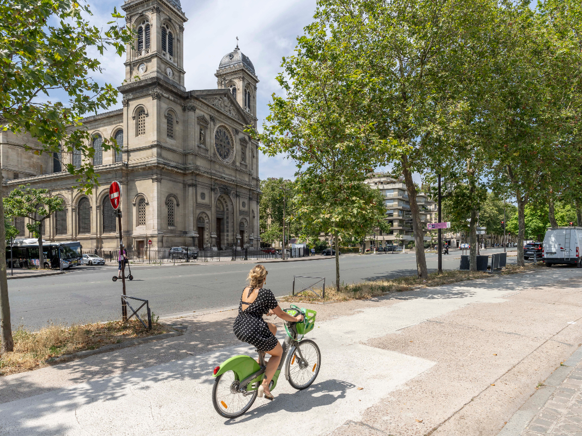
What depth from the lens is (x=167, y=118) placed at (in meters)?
45.5

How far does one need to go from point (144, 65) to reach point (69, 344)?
4812 cm

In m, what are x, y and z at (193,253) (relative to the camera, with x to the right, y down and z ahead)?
(-11.12, 4.08, 41.03)

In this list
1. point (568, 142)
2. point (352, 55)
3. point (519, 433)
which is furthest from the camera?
point (568, 142)

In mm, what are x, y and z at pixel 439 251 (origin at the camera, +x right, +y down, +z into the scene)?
(7418, 1677, 18206)

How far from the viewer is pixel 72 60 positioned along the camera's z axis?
6168mm

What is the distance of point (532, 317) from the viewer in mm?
8541

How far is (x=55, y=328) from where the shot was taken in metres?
6.55

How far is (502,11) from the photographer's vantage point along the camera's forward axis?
56.3 feet

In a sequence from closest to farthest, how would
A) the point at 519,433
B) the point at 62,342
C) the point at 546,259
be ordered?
the point at 519,433
the point at 62,342
the point at 546,259

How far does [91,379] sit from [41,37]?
5.35 metres

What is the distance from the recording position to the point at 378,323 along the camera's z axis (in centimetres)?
777

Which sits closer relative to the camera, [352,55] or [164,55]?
[352,55]

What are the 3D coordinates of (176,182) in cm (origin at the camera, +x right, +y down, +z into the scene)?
(-1474, -453, 4605)

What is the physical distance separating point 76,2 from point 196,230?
4168 centimetres

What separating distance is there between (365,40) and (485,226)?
3069 inches

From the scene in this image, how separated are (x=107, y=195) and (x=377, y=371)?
49.9 meters

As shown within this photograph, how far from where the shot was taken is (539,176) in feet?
75.6

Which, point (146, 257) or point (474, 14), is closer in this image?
point (474, 14)

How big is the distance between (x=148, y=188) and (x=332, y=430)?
44190 millimetres

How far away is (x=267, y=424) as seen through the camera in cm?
366

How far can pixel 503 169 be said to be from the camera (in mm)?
23335

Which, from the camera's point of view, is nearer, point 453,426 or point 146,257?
point 453,426
